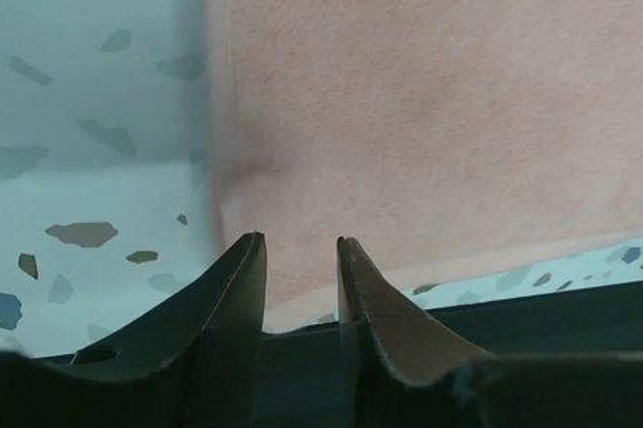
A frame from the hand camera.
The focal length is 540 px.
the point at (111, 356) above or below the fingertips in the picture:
below
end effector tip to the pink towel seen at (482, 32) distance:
0.091 m
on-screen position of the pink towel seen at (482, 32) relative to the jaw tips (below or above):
above
